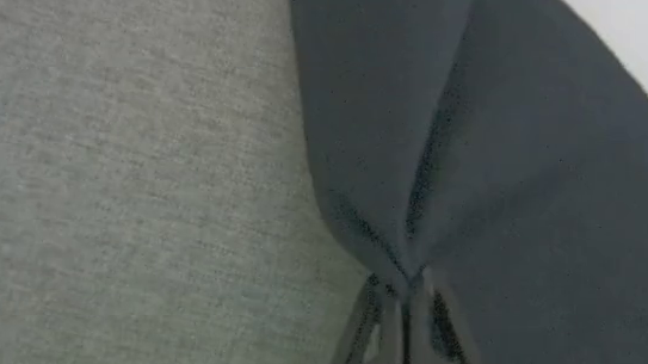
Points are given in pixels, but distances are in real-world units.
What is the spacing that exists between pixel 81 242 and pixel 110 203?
0.011m

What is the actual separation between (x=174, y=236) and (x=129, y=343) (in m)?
0.026

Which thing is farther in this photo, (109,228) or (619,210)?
(619,210)

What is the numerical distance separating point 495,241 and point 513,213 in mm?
10

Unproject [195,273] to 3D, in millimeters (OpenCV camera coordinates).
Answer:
(-30, 21, 139)

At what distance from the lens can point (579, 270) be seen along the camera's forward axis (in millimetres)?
163

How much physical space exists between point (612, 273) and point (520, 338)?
0.121 feet

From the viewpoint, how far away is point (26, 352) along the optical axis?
12.9 cm

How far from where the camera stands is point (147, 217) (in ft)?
0.462

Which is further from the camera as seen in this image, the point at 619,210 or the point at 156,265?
the point at 619,210

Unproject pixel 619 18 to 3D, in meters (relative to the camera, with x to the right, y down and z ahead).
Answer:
(0.101, -0.056, 0.199)

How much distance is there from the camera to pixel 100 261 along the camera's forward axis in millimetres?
136

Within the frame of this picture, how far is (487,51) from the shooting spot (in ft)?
0.573

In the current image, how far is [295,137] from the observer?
0.507 feet

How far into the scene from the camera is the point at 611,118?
0.178 metres

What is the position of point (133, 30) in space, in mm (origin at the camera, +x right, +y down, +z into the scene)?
(-47, -37, 157)

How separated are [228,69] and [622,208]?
0.393 ft

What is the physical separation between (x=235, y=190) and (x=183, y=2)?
2.09 inches

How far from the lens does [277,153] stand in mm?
152

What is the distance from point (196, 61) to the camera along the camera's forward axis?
0.157 metres
